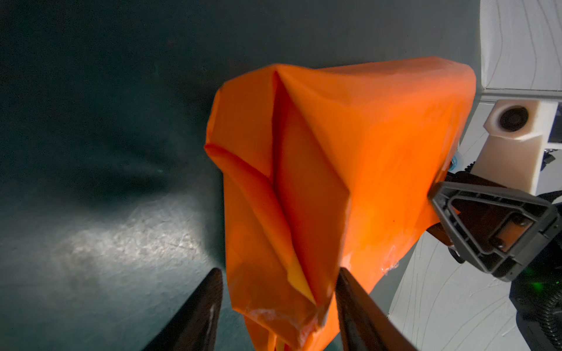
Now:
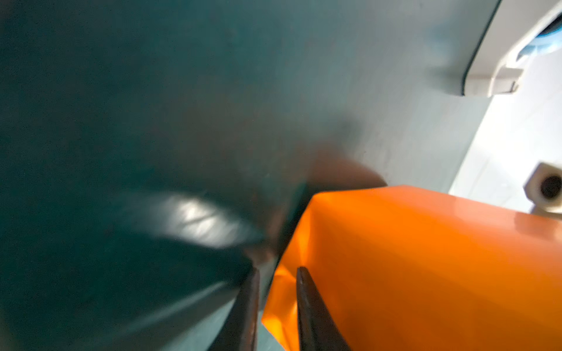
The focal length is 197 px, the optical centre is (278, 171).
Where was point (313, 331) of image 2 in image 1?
on the gripper
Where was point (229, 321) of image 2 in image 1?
on the gripper
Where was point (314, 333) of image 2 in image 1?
on the gripper
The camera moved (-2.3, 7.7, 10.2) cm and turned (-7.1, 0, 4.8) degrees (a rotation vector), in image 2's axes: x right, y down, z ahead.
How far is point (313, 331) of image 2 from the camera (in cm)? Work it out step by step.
Same point in image 1: it moves with the camera, so can't triangulate
Estimated depth ≈ 6.1 cm
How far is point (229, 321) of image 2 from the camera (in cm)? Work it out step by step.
Same point in image 1: it moves with the camera, so can't triangulate
Estimated depth ≈ 6.4 cm
